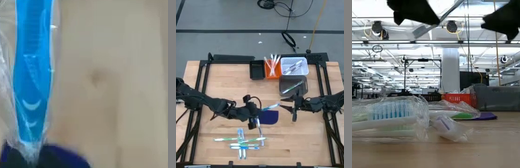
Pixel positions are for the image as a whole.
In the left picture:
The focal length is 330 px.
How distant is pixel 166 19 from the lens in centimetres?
44.7

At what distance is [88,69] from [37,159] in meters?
0.291

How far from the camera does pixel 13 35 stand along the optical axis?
0.315ft

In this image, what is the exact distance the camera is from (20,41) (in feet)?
0.314

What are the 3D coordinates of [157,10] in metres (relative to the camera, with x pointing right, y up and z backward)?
(0.089, 0.093, -0.458)

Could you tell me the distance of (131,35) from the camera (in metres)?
0.424

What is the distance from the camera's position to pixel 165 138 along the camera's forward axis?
33.5 cm

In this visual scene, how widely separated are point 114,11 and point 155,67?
0.342 feet

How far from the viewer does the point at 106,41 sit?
415 mm

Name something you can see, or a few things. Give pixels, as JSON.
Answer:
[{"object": "clear wrapper", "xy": [28, 40]}]

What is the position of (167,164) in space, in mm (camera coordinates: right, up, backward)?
(73, -73, -317)

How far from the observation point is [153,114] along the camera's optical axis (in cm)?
35.2

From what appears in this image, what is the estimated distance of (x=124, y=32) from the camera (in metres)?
0.427

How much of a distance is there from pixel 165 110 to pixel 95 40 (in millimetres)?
119
